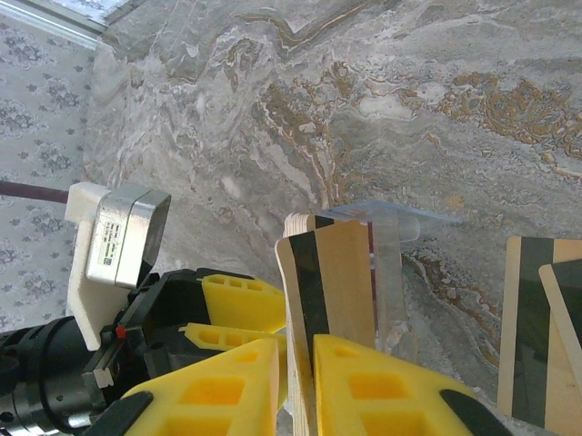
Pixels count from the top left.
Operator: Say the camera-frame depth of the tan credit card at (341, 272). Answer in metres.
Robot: 0.114 m
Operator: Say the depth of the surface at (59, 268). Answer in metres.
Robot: 0.657 m
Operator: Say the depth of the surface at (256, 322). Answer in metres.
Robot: 0.228 m
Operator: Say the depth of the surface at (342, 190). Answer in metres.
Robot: 0.242 m
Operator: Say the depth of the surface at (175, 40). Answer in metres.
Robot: 0.422 m
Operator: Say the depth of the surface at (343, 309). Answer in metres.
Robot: 0.113 m
